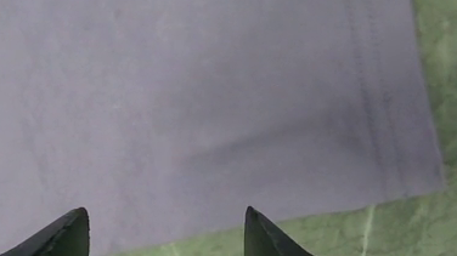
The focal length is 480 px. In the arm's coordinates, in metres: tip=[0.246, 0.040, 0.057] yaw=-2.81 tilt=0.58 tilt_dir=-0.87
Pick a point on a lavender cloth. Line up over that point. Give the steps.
Lavender cloth: pixel (164, 53)
Where the gripper would land: (197, 171)
Error right in the picture ≈ -0.013 m
Error up in the picture ≈ 0.047 m
Picture right, in the arm's axes = (cos(yaw), sin(yaw)) = (cos(-2.81), sin(-2.81)) = (-0.946, -0.326)
Picture up, in the arm's axes = (-sin(yaw), cos(yaw)) = (0.326, -0.946)
Move = error right · picture right + error up · picture up = -0.013 · (-0.946, -0.326) + 0.047 · (0.326, -0.946) = (0.028, -0.040) m
Target = tip + move = (0.246, 0.040) + (0.028, -0.040) = (0.274, 0.000) m
Distance to move = √(0.028² + (-0.040)²) = 0.049 m
Lined up before moving (within 0.02 m)? 0.049 ≥ 0.02, so no
